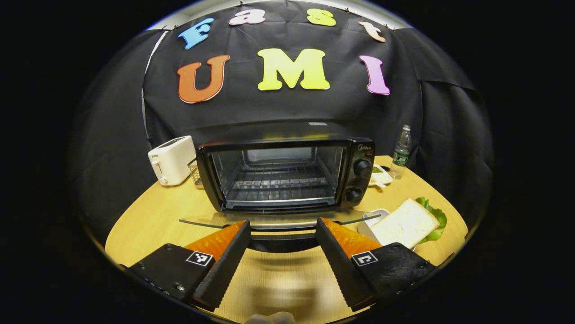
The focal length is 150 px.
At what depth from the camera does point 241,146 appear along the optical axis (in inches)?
8.33

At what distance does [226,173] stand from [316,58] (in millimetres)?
670

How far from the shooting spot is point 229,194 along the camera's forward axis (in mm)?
304

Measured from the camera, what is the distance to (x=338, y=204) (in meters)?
0.276

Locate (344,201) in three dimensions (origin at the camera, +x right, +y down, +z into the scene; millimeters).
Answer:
(120, 83, 267)

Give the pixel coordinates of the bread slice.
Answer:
(404, 223)

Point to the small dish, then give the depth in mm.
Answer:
(381, 174), 400 mm

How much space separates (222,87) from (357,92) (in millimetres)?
633

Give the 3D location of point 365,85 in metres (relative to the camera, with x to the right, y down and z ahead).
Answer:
(0.398, -0.449, 0.525)

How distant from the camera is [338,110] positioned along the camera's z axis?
0.582m

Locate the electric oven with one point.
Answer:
(287, 173)

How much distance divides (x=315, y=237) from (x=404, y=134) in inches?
17.38

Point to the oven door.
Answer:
(279, 220)

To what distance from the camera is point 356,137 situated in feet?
0.734

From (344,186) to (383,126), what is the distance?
61.5cm

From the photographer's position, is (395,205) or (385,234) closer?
(385,234)

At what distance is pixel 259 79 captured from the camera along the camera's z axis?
1.686 ft

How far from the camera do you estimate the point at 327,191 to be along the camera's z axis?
0.312 meters

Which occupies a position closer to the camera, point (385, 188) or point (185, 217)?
point (185, 217)

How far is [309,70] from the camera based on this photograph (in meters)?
0.506

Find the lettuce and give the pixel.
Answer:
(436, 215)
